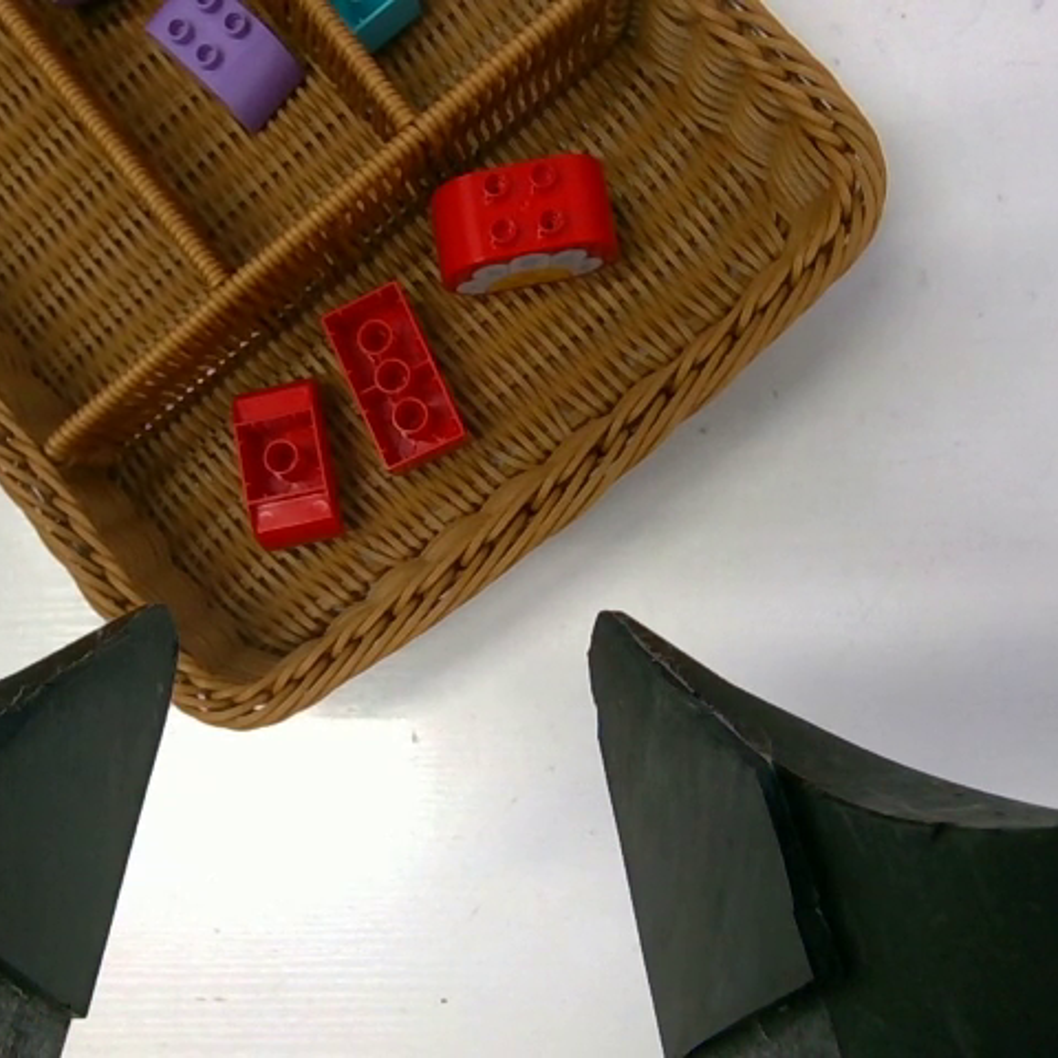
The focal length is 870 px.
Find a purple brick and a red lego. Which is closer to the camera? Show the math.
Purple brick: pixel (212, 38), depth ~ 32.9 cm
Red lego: pixel (532, 221), depth ~ 29.2 cm
Comparison: 29.2 < 32.9
Answer: red lego
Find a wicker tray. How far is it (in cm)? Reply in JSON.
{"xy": [100, 263], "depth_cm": 35.8}
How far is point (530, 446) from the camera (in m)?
0.329
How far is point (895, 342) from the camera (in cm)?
32.0
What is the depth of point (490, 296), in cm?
33.4
